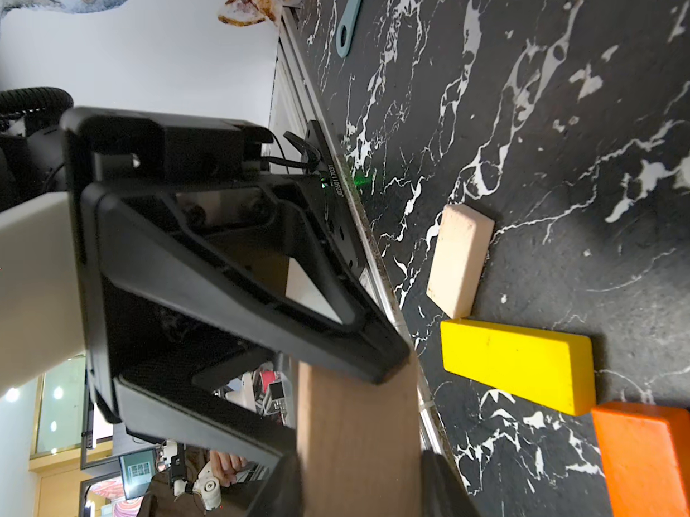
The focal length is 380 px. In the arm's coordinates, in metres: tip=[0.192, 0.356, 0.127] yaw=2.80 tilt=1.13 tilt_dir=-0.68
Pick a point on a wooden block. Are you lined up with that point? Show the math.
Wooden block: at (356, 414)
Spot straight below the gripper: (638, 378)
Error right in the picture ≈ 0.002 m
Error up in the picture ≈ 0.018 m, ignoring height (the point only appears below the landing spot because of the viewpoint)
Picture right, in the arm's axes = (cos(yaw), sin(yaw)) = (cos(2.80), sin(2.80)) = (-0.942, 0.335)
Picture up, in the arm's axes = (-sin(yaw), cos(yaw)) = (-0.335, -0.942)
Move = error right * picture right + error up * picture up = 0.002 * (-0.942, 0.335) + 0.018 * (-0.335, -0.942) = (-0.008, -0.016) m
New position = tip + move = (0.192, 0.356) + (-0.008, -0.016) = (0.184, 0.340) m
Length of the move = sqrt((-0.008)^2 + (-0.016)^2) = 0.018 m
Lined up (within 0.02 m)? 0.018 < 0.02, so yes
